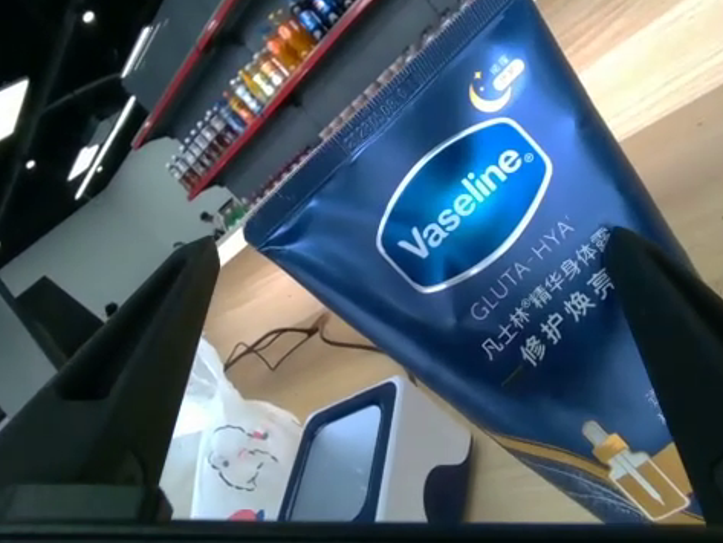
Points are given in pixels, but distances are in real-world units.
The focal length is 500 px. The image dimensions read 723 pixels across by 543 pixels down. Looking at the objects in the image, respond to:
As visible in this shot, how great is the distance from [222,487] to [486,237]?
32.1 cm

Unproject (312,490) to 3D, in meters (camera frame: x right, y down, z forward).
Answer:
(-0.028, 0.125, 0.288)

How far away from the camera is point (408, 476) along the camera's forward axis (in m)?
0.251

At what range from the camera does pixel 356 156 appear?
116 mm

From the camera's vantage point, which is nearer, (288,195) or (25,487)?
(25,487)

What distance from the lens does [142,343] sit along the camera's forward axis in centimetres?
8.8

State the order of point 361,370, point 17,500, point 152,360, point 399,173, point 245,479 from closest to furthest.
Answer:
point 17,500, point 152,360, point 399,173, point 245,479, point 361,370

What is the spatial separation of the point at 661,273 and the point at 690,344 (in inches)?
0.70

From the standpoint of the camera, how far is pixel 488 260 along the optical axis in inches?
4.71

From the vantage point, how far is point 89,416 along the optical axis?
7.4cm

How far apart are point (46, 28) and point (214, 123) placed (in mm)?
2836

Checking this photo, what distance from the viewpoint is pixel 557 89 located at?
0.105 metres

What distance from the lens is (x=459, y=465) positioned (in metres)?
0.281

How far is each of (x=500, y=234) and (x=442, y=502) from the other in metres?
0.192

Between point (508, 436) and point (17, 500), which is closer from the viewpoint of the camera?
point (17, 500)

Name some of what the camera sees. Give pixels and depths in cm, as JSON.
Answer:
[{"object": "scanner", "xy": [341, 453], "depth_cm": 28.9}, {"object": "tube", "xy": [532, 347], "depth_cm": 12.6}]

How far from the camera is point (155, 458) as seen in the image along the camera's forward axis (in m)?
0.089

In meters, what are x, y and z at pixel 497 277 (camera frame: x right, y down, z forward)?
(0.033, 0.002, 0.121)
